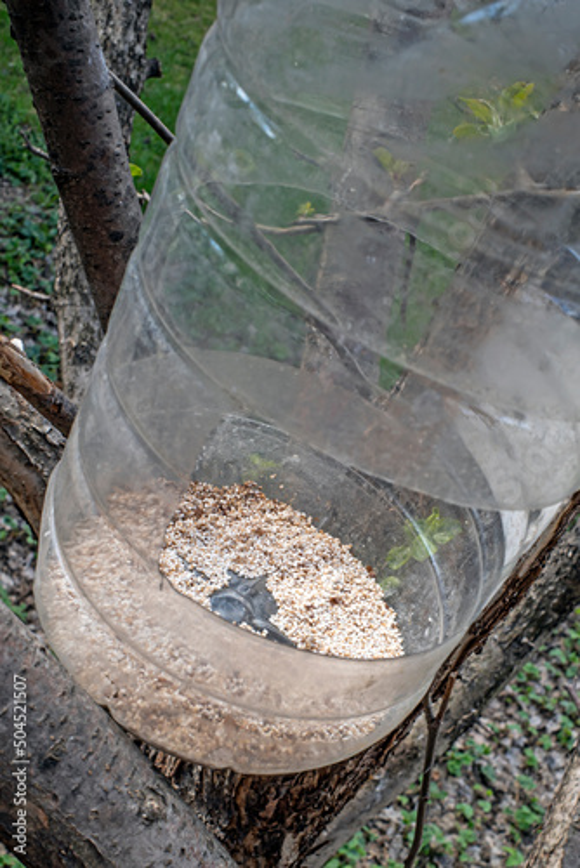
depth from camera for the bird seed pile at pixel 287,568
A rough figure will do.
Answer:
approximately 54 centimeters
